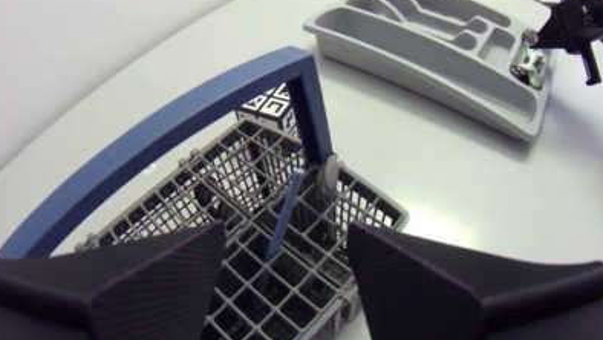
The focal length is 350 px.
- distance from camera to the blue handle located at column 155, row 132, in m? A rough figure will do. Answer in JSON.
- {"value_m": 0.12}
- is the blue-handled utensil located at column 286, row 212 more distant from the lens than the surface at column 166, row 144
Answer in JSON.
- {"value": true}
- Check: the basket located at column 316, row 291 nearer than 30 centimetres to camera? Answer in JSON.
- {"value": true}
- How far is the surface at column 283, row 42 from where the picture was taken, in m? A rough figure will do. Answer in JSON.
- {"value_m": 0.56}
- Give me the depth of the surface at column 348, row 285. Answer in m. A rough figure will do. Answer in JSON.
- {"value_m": 0.18}
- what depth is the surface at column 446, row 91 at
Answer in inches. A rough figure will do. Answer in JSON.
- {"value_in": 15}
